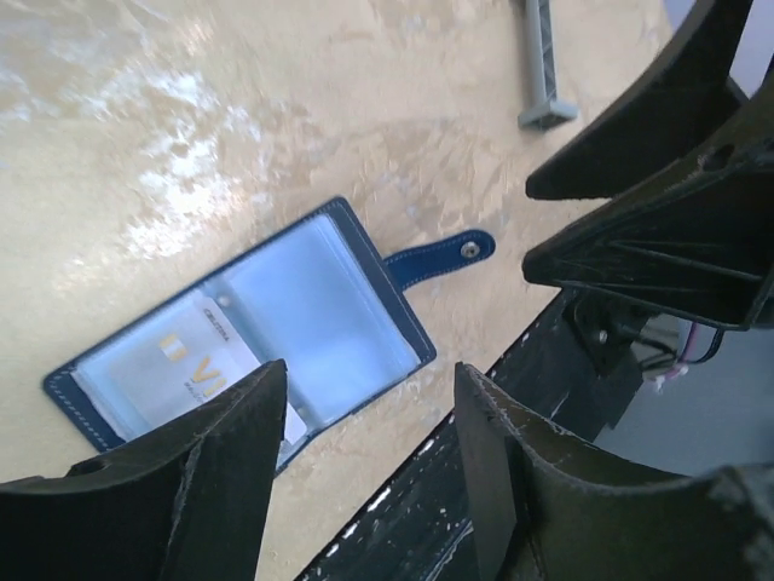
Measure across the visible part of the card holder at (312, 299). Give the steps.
Physical size: about 9.9 cm
Opposite edges: (234, 259), (336, 421)
Apparent size = sqrt((336 - 234)^2 + (421 - 259)^2) = 191 px
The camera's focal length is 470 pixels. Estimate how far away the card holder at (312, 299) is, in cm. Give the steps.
Distance = focal length * physical size / apparent size = 470 * 9.9 / 191 = 24.4 cm
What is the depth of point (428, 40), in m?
0.322
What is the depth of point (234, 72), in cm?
24.6
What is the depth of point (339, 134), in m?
0.278
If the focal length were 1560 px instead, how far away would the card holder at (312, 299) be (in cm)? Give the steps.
Distance = focal length * physical size / apparent size = 1560 * 9.9 / 191 = 80.9 cm
